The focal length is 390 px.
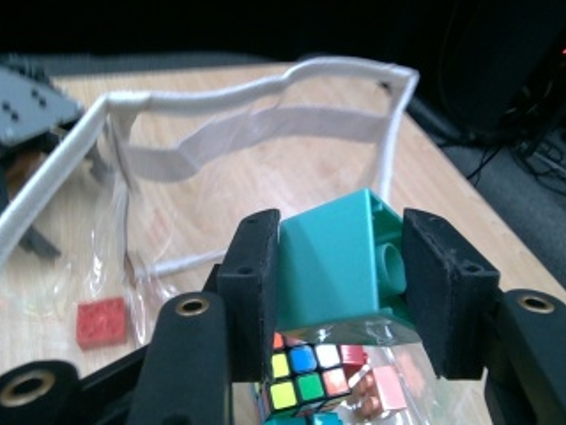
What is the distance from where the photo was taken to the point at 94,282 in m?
0.331

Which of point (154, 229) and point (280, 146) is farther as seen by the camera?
point (280, 146)

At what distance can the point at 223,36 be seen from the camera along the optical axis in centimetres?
150.3

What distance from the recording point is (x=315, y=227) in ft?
0.332

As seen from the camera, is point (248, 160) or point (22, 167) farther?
point (248, 160)

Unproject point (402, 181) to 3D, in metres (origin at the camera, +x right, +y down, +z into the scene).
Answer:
(0.150, -0.039, 0.473)

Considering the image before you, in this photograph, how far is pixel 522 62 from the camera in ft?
4.374

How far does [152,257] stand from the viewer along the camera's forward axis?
0.355 metres

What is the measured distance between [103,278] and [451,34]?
1.547 meters

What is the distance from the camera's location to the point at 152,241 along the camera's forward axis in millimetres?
366

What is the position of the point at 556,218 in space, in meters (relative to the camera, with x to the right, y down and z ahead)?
(1.093, 0.025, 1.460)

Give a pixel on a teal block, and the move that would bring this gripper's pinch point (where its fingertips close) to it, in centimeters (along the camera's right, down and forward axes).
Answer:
[336,257], offset (-0.3, 0.4, -1.9)

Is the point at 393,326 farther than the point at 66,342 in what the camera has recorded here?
No

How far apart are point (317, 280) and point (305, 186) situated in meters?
0.350

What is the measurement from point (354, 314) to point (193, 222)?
0.320 m

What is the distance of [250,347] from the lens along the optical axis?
0.073m

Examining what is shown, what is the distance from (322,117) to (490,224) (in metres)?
0.308

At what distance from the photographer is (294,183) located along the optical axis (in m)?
0.441
